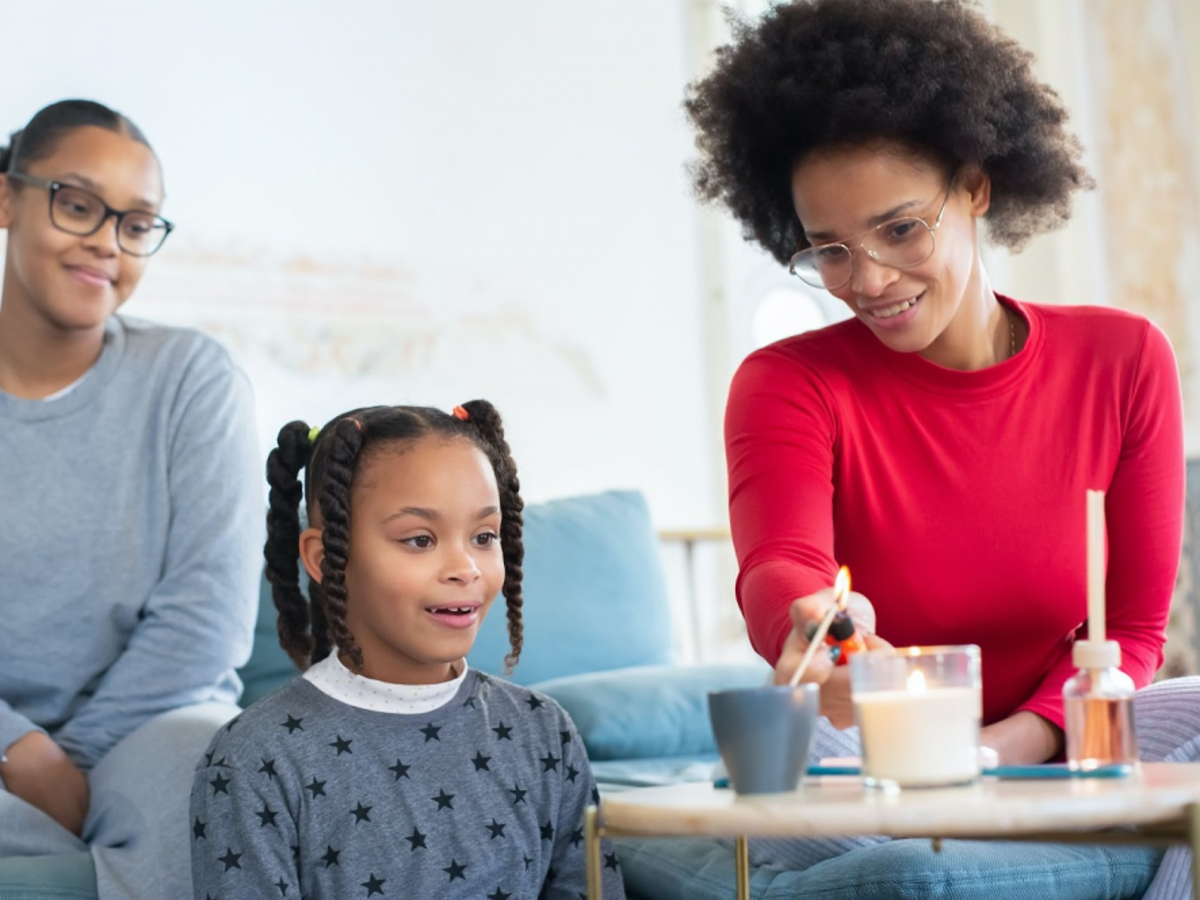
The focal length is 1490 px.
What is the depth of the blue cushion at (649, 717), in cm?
247.9
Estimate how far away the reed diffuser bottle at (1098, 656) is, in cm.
101.2
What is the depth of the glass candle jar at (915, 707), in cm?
93.1
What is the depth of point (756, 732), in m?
0.94
